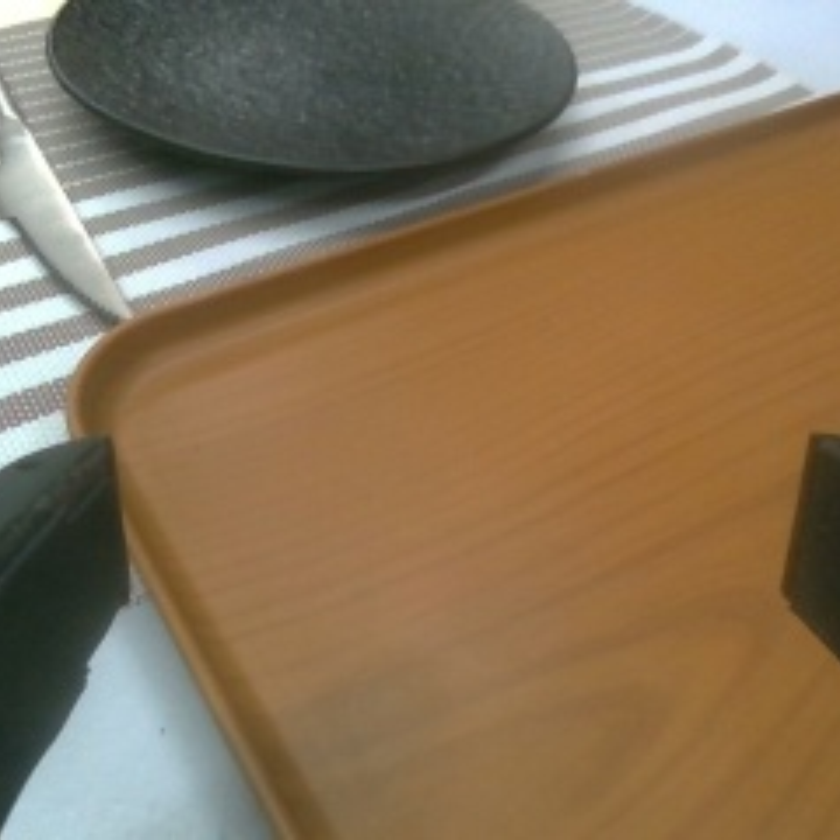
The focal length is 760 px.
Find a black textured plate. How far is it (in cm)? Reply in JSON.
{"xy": [295, 85], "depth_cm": 29.6}
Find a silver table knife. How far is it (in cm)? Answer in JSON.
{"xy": [33, 201], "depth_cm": 24.9}
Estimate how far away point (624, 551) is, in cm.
17.6
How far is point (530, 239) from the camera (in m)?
0.253
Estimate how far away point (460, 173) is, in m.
0.283
